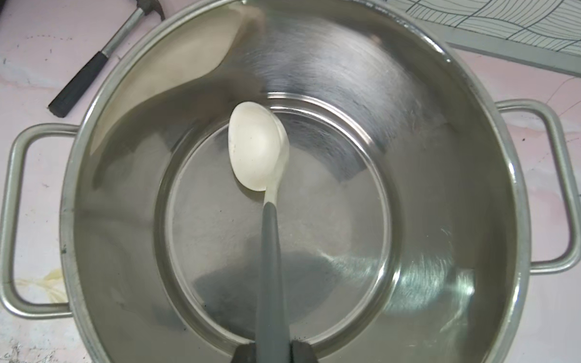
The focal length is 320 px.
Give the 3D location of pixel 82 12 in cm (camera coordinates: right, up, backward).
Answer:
(-24.7, 18.7, -36.4)

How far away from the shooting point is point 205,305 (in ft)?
1.054

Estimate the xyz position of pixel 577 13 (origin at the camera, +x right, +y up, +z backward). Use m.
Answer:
(0.323, 0.177, -0.383)

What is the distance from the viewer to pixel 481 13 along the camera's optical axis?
40.4 cm

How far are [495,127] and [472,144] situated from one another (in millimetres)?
21

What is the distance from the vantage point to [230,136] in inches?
12.00

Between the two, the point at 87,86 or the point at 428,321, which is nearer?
the point at 428,321

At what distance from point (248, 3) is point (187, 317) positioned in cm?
26.4

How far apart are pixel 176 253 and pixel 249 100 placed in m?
0.167

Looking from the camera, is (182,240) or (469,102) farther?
(182,240)

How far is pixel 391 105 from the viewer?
284 millimetres

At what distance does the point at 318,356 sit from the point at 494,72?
1.204ft

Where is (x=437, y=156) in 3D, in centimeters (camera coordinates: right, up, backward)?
(11.5, 1.9, -26.4)

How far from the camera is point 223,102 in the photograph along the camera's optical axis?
323mm

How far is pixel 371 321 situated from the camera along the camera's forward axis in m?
0.326

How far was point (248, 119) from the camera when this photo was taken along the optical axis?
0.292 metres

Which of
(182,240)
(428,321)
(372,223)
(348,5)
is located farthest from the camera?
(372,223)

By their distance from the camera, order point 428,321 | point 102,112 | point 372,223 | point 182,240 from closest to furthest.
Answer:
point 102,112
point 428,321
point 182,240
point 372,223

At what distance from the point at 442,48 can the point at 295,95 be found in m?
0.161

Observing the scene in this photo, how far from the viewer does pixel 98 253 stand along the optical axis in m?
0.187

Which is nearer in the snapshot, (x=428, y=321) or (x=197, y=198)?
(x=428, y=321)

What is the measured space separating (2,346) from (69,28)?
1.059ft

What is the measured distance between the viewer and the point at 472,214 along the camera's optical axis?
23.4 centimetres
